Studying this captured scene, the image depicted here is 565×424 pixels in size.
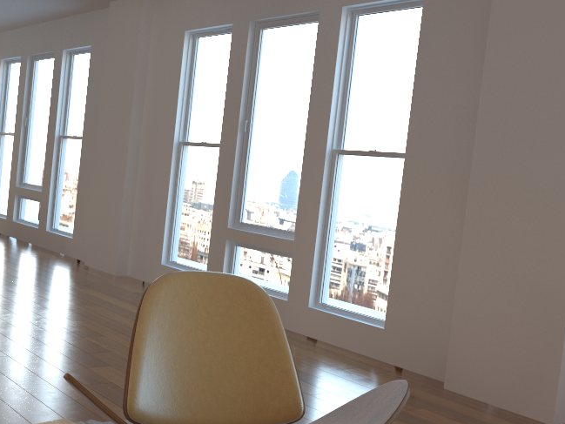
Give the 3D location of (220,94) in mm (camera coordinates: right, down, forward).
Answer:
(-535, -1017, 6714)

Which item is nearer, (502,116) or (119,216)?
(502,116)

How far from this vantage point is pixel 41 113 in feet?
31.7

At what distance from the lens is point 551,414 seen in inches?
151

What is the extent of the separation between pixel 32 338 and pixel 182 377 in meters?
2.47

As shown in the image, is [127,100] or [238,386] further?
[127,100]

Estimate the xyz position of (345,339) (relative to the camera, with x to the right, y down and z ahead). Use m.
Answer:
(0.42, 0.86, 5.19)

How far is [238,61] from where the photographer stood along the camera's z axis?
6345mm

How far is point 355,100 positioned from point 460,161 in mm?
1140

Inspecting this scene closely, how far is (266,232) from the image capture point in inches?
237

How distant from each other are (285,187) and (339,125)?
0.70 m

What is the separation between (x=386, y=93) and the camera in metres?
5.20

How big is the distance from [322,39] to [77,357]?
282cm

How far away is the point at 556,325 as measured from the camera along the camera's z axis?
12.7 ft

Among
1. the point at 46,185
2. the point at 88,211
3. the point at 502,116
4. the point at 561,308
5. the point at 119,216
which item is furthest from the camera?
the point at 46,185

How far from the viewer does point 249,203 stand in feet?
20.4

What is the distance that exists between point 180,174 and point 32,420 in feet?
13.6

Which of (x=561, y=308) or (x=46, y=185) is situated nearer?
(x=561, y=308)

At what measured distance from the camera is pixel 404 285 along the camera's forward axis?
481cm

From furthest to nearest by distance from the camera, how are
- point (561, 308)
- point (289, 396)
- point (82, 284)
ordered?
point (82, 284) → point (561, 308) → point (289, 396)

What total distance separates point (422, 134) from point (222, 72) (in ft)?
8.17

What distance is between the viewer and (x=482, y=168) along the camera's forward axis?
4270 millimetres

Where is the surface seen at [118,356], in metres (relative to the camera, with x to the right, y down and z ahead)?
(-0.91, 0.80, 4.29)
